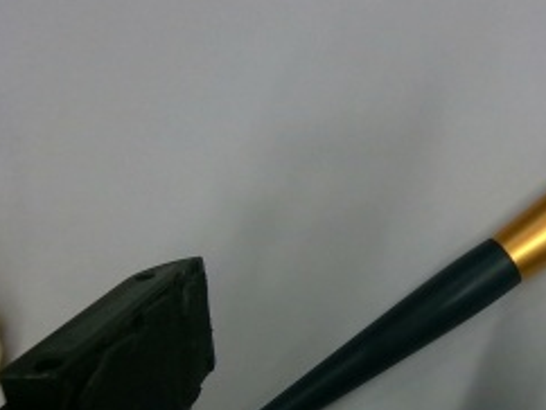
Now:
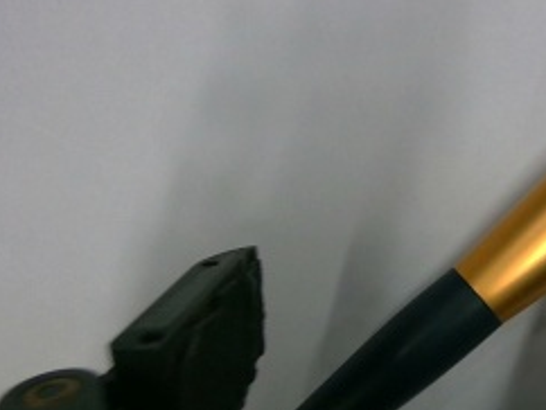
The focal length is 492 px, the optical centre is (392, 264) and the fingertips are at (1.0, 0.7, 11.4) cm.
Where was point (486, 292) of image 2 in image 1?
[512, 254]
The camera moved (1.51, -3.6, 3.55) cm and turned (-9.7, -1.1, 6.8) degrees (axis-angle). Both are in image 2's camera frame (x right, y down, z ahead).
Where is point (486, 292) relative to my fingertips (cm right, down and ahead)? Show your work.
Same point in image 1: (512, 254)
Lens distortion: small
Corrected for the turn = (512, 254) rotated by (9.7, 1.1, -6.8) degrees = (518, 154)
Parallax in y = 154 − 292 = -138 px
Pixels from centre = 154 − 264 = -110 px
Depth = (focal length × move down − pixels from centre × move ahead) / parallax = (492 × (-3.6) − (-110) × 3.55) / (-138) = (-1771.2 − (-390.5)) / (-138) = -1380.7 / (-138) = 10.0 cm
Right of the camera = (x − centre x) × depth / focal length = (486 − 392) × 10.0 / 492 = 1.9 cm
Down from the camera = (y − centre y) × depth / focal length = (292 − 264) × 10.0 / 492 = 0.6 cm
Offset = (right, down, depth) − fingertips = (1.9, 0.6, 10.0) − (1.0, 0.7, 11.4) = (0.9, -0.1, -1.4) cm
Between the fingers? yes
